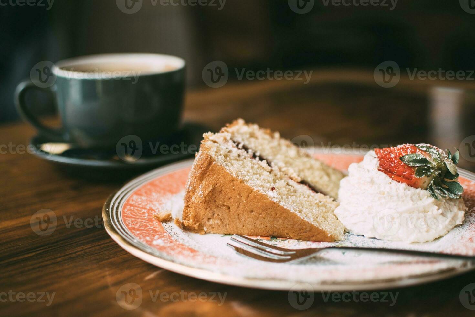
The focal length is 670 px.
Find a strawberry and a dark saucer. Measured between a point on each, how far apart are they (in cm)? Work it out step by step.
Strawberry: at (422, 169), depth ≈ 36.9 cm
Dark saucer: at (117, 162), depth ≈ 45.7 cm
Gap across the image ≈ 18.4 cm
Depth gap = 45.7 − 36.9 = 8.8 cm
Straight-line distance = √(gap across the image² + depth gap²) = √(18.4² + 8.8²) = 20.4 cm
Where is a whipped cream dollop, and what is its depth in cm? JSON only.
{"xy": [393, 206], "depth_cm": 37.4}
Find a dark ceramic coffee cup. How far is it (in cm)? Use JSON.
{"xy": [109, 97], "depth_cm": 48.2}
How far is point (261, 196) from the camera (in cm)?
37.7
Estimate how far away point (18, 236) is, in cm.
38.9
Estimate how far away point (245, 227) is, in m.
0.377
